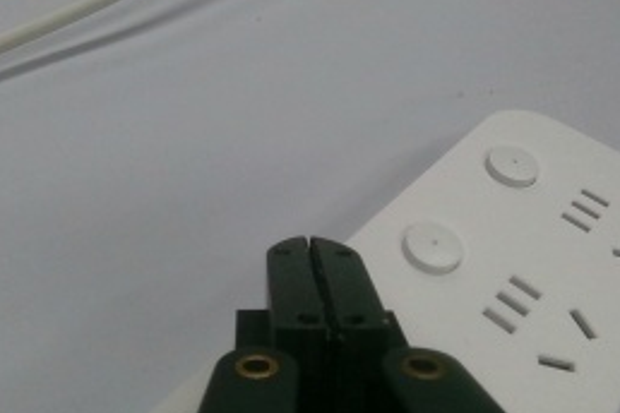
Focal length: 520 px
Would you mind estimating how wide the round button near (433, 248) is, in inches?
Roughly 0.6 inches.
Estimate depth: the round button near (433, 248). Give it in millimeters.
Roughly 127 millimeters.
